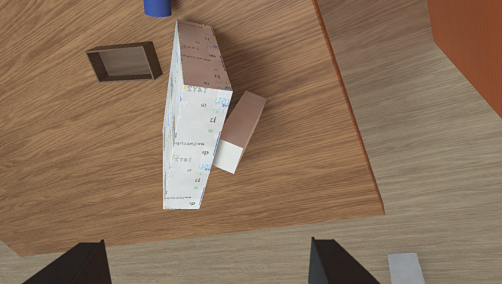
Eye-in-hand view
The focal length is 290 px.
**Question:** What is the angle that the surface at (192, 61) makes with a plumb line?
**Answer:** roughly 0 deg

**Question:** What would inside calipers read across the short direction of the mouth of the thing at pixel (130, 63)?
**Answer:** roughly 44 mm

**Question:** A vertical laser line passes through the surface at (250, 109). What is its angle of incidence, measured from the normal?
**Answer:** roughly 90 deg

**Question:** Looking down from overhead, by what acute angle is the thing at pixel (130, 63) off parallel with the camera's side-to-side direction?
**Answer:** roughly 9 deg

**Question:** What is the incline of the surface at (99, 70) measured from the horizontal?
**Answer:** roughly 90 deg

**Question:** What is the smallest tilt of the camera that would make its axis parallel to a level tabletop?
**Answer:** roughly 53 deg

